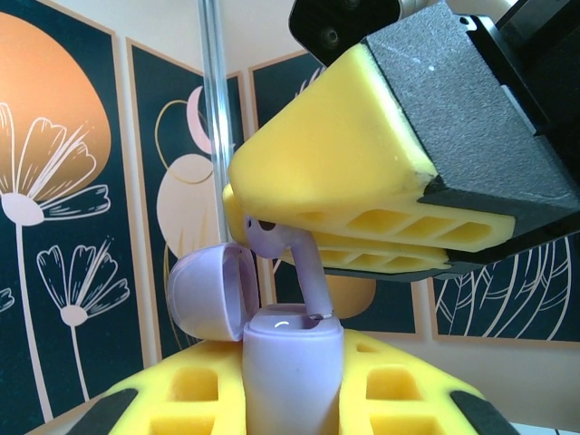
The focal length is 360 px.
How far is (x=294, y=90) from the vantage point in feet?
2.613

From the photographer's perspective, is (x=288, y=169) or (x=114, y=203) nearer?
(x=288, y=169)

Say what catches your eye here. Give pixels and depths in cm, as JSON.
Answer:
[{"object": "hinged lavender lid", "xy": [211, 292], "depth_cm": 7.1}, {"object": "rounded lavender plastic charging case", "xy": [290, 362], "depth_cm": 6.3}, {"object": "lavender stemmed plastic earbud", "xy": [311, 274], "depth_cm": 8.3}]

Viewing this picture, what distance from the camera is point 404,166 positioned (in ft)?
0.205

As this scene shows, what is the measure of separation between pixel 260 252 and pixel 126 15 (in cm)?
77.4

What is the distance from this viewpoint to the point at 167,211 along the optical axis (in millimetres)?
725

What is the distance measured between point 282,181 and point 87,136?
0.623m

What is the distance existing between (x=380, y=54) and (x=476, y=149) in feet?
0.085

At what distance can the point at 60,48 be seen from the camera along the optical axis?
0.557 meters

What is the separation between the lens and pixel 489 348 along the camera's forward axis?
0.646 meters

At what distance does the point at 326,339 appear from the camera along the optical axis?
6.5 cm

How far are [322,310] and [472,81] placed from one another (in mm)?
58

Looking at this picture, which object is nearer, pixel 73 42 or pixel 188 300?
pixel 188 300

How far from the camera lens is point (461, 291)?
0.665 m

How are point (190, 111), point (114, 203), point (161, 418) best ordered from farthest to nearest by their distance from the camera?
point (190, 111) > point (114, 203) > point (161, 418)

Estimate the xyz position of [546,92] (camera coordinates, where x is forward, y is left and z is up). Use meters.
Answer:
(0.091, -0.066, 0.032)

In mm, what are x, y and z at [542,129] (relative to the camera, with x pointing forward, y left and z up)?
(84, -60, 21)

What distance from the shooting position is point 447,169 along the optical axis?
63 millimetres
